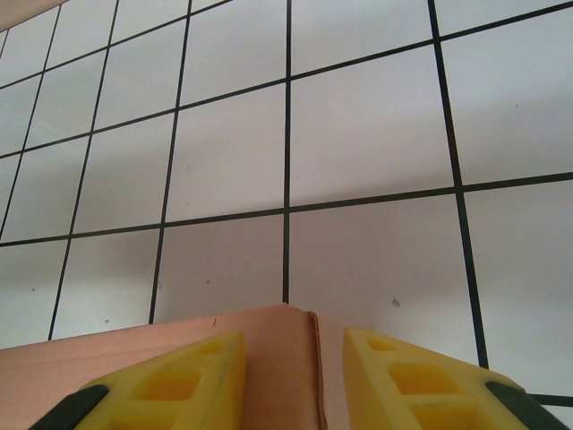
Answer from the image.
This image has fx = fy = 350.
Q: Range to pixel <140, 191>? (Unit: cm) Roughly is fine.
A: Maybe 28 cm.
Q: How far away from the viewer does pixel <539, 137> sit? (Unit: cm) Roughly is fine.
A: Somewhere near 18 cm.
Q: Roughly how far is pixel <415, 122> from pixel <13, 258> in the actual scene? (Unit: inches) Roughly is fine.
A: The distance is about 14 in.
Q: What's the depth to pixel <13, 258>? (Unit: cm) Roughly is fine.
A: The camera is 32 cm from pixel <13, 258>.
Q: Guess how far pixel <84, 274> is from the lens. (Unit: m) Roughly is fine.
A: 0.28 m or so.
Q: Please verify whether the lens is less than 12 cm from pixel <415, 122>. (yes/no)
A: no
